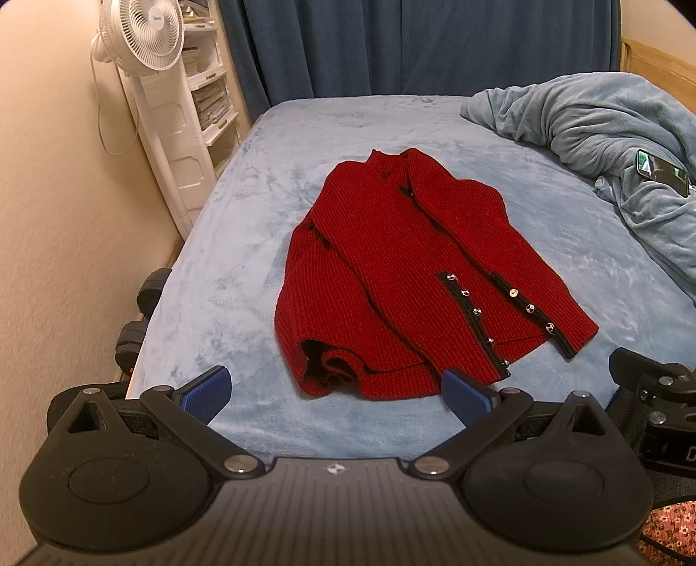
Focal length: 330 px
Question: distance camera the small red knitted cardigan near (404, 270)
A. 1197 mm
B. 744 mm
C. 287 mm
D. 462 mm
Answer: D

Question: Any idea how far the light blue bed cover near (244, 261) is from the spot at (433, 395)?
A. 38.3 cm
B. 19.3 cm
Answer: A

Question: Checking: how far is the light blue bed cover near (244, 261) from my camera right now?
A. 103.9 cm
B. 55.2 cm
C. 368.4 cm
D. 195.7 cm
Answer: B

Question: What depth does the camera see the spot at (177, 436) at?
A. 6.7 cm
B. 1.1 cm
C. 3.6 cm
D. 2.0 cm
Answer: A

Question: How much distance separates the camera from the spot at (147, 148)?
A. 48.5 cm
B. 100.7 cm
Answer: B

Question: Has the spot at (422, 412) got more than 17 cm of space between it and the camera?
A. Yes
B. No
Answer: A

